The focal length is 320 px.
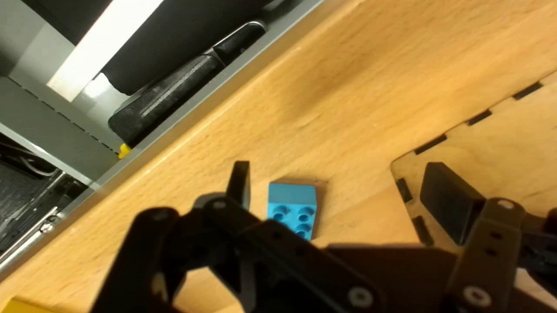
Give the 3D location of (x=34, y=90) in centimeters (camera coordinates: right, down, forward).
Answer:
(-26.3, -7.2, 34.2)

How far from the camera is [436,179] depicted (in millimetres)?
149

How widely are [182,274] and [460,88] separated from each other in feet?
0.548

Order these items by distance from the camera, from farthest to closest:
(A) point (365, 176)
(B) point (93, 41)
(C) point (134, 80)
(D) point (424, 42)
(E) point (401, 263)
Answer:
(C) point (134, 80)
(B) point (93, 41)
(A) point (365, 176)
(D) point (424, 42)
(E) point (401, 263)

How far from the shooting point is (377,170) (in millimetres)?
211

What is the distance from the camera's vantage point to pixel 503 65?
0.167 m

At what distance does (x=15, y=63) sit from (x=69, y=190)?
0.468ft

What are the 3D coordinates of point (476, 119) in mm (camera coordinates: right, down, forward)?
(113, -22, 185)

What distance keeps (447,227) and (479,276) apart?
0.234ft

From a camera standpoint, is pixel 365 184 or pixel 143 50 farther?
pixel 143 50

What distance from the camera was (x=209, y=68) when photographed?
0.299 m

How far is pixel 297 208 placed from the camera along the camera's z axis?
0.669 feet

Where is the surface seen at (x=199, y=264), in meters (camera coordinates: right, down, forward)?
(-0.029, 0.039, 0.115)

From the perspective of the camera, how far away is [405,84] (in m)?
0.174

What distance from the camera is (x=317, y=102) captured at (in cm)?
18.1

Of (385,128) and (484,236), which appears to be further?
(385,128)

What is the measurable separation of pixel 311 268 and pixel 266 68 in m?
0.123

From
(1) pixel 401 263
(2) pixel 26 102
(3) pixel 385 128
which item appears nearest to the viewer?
(1) pixel 401 263

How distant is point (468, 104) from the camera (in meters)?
0.181

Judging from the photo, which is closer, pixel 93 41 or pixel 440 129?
pixel 440 129

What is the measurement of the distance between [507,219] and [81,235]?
281 millimetres

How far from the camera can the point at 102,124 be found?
36.8cm

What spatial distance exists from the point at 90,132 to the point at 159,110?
11.4cm
